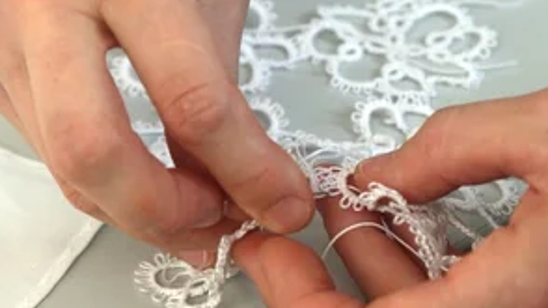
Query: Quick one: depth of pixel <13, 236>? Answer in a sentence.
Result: Along the camera's viewing axis, pixel <13, 236> is 18.5 in out.
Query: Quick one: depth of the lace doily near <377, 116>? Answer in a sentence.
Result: Along the camera's viewing axis, the lace doily near <377, 116> is 19.9 in out.
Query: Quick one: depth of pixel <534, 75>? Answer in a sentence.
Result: Along the camera's viewing axis, pixel <534, 75> is 20.5 in out.
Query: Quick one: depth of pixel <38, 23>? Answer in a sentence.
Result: Along the camera's viewing axis, pixel <38, 23> is 17.4 in out.
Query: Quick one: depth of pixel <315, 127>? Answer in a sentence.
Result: Along the camera's viewing axis, pixel <315, 127> is 19.7 in out.
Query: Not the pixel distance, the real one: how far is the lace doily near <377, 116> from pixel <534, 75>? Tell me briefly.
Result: Straight-line distance, the lace doily near <377, 116> to pixel <534, 75>: 2.0 in.
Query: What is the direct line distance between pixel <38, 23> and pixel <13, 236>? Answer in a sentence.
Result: The Euclidean distance from pixel <38, 23> to pixel <13, 236> measures 2.6 in.
